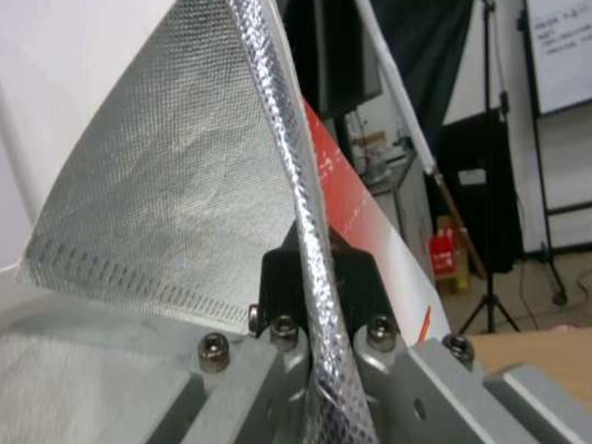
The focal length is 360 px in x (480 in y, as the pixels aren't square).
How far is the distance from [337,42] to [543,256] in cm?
206.2

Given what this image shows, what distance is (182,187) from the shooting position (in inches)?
7.12

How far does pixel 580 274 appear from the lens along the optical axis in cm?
217.8

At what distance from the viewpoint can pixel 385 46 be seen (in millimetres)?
1134

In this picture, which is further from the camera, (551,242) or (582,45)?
(551,242)

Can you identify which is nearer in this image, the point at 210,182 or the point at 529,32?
the point at 210,182

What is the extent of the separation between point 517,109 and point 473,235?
2.238 feet

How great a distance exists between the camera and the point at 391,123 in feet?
8.26

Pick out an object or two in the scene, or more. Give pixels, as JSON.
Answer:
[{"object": "bag", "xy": [170, 206]}]

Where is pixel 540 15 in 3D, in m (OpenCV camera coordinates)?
(1.320, -0.838, 1.967)

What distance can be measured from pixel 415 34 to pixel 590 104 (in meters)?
1.49

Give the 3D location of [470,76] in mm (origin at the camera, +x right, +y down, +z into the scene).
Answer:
(1132, -712, 2361)

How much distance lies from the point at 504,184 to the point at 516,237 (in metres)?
0.29

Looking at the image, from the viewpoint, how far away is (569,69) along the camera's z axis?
1.98m

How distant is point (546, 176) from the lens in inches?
93.70

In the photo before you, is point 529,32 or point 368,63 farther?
point 529,32

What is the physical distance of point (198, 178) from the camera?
0.18 meters

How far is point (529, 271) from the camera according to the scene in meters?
2.38
